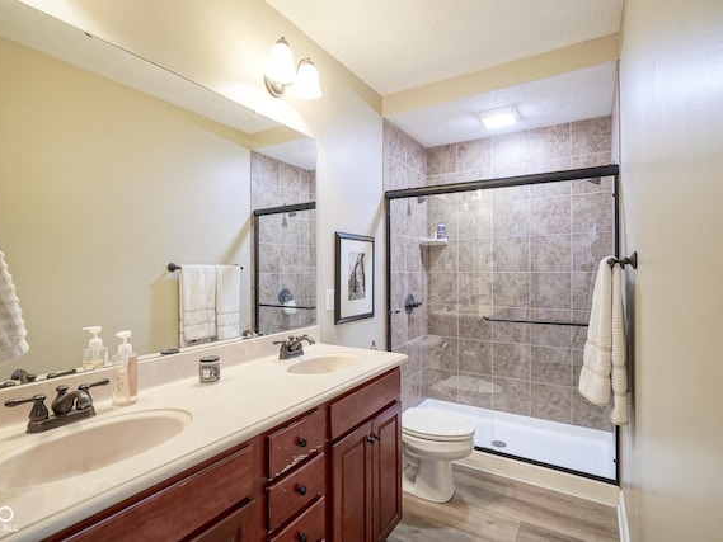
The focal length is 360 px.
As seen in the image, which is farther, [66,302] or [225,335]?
[225,335]

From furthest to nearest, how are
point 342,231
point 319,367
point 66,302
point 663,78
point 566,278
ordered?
point 566,278 > point 342,231 > point 319,367 > point 66,302 > point 663,78

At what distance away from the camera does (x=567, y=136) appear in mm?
2873

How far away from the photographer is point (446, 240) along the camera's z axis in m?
3.24

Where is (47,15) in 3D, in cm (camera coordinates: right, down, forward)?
(-94, -77, 111)

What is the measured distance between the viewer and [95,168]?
3.99 ft

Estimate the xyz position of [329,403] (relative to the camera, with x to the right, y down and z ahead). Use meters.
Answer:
(-0.11, 0.48, 1.32)

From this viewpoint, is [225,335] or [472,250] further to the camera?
[472,250]

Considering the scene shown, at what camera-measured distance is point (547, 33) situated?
2.05 meters

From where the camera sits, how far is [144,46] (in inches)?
52.6

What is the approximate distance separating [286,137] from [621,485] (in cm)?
266

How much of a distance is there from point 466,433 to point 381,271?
4.09 ft

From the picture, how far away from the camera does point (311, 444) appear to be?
123 centimetres

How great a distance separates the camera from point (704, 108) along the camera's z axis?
0.57 m

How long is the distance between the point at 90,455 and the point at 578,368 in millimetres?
2974

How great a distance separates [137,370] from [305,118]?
150 cm

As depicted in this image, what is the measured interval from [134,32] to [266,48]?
2.19 ft

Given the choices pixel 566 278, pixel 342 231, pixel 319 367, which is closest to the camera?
pixel 319 367

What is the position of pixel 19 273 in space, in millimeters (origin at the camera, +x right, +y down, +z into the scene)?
(-979, 7, 1061)

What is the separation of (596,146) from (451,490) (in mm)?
2661

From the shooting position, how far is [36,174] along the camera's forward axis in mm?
1086

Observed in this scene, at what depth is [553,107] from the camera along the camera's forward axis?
102 inches

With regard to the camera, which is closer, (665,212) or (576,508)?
(665,212)
